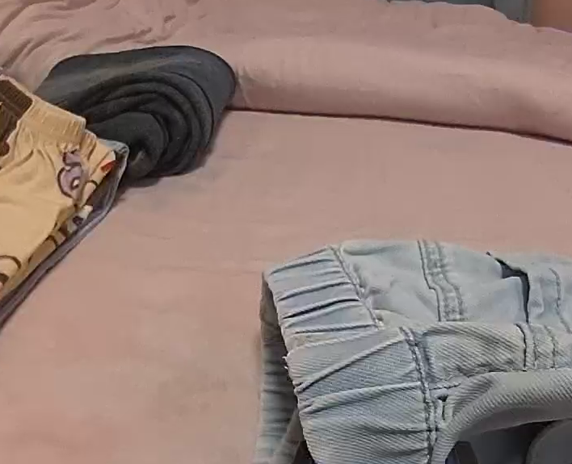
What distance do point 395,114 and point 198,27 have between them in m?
0.443

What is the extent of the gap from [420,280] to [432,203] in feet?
0.608

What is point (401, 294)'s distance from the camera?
0.538ft

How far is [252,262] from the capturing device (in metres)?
0.265

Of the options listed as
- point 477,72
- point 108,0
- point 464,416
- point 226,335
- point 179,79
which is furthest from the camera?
point 108,0

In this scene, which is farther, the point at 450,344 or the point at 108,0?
the point at 108,0

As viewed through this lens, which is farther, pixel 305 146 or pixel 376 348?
pixel 305 146

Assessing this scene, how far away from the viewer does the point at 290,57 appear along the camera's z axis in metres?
0.506

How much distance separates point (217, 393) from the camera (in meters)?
0.186

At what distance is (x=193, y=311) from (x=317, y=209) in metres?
0.124

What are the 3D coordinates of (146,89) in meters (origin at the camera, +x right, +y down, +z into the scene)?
(-0.097, -0.099, 0.322)

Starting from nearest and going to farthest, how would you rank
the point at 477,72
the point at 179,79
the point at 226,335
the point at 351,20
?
the point at 226,335
the point at 179,79
the point at 477,72
the point at 351,20

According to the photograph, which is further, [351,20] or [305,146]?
[351,20]

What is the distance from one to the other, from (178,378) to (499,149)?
0.385 m

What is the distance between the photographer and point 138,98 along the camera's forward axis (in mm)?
318

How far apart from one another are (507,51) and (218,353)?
76.3 cm

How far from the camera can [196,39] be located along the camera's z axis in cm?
69.3

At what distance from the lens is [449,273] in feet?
0.562

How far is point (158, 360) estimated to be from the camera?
0.199 metres

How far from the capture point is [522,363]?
0.373 feet

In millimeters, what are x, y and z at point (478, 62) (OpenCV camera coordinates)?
(199, -193, 494)

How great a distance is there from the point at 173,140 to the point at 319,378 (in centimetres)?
22.8

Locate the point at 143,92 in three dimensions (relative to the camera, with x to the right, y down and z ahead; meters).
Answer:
(-0.099, -0.096, 0.322)
